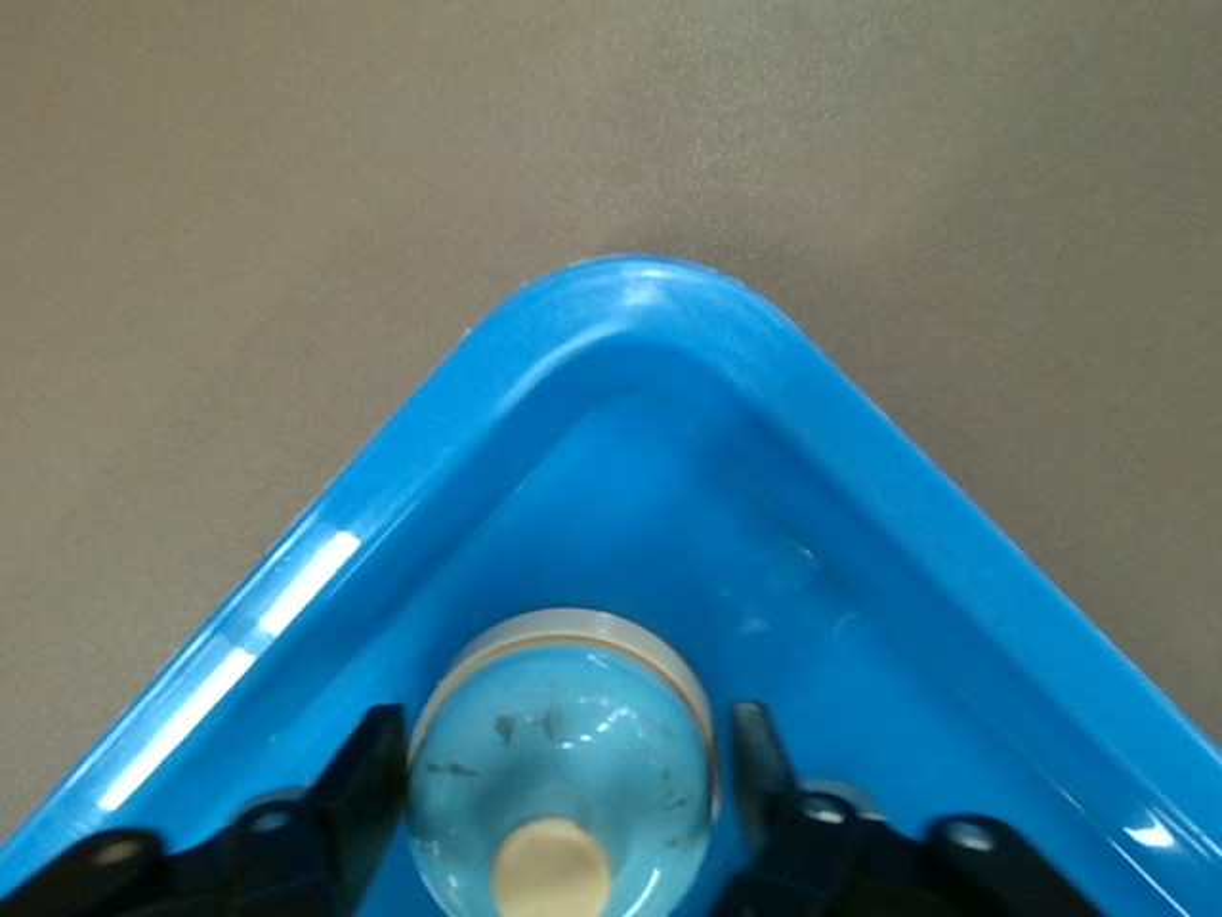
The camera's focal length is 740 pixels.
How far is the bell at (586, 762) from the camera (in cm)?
13.7
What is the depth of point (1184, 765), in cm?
13.4
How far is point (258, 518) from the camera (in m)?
0.162
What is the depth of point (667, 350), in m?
0.128
